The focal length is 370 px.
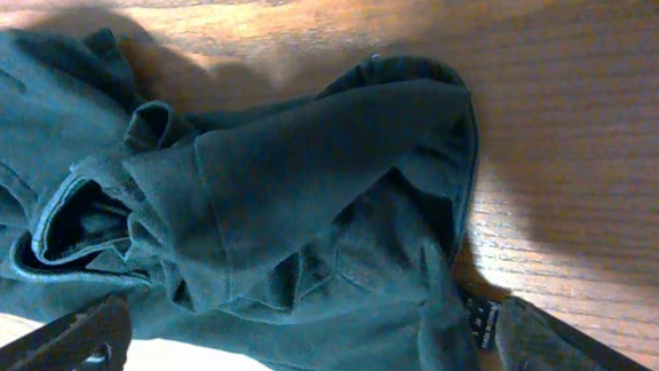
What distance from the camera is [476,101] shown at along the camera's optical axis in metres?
0.121

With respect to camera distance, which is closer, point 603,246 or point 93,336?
point 93,336

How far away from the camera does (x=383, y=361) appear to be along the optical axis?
0.141m

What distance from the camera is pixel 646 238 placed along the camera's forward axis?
0.109 m

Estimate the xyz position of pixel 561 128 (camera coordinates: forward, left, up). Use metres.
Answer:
(0.113, -0.069, 0.017)

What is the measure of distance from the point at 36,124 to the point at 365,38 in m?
0.176

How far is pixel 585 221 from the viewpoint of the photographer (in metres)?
0.114

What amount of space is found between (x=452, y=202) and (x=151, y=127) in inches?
4.42

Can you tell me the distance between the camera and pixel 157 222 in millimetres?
109

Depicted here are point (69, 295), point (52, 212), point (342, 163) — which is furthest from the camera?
point (69, 295)

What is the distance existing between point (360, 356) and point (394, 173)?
7.4 centimetres

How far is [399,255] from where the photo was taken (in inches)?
4.84

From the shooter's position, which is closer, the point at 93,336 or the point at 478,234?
the point at 93,336

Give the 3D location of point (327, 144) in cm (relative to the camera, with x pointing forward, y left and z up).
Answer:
(11.0, 0.1, 1.2)

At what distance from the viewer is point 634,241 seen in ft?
0.361

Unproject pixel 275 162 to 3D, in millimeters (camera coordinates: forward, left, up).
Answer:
(109, 16, 7)

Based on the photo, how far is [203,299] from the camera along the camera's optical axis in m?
0.116

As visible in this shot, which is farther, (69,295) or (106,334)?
(69,295)

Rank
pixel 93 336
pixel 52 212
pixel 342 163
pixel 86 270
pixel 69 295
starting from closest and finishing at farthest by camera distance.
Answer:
1. pixel 93 336
2. pixel 342 163
3. pixel 52 212
4. pixel 86 270
5. pixel 69 295

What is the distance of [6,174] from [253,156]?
185 mm

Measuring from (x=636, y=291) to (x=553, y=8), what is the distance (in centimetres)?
8.6

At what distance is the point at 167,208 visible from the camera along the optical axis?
0.107m

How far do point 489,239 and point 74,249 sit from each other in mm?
165
